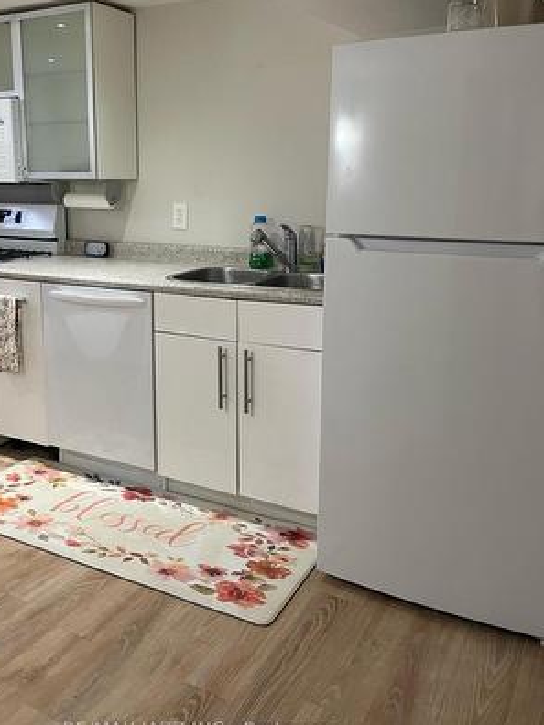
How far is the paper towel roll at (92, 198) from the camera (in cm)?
346.3
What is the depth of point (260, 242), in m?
3.029
